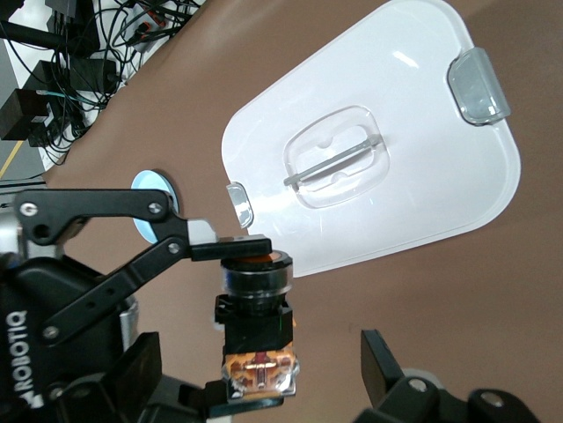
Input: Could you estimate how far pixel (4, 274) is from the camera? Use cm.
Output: Pixel (4, 274) sits 15.7 cm from the camera.
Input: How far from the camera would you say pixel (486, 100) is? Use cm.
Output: In this image, the depth of pixel (486, 100) is roughly 29.0 cm.
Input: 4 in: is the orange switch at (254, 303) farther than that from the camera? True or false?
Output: True
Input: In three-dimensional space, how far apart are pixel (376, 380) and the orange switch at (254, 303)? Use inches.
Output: In the real scene, pixel (376, 380) and the orange switch at (254, 303) are separated by 3.0 in, point to point.
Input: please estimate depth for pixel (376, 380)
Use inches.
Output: In this image, the depth of pixel (376, 380) is roughly 4.9 in.
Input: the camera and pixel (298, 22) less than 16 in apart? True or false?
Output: False
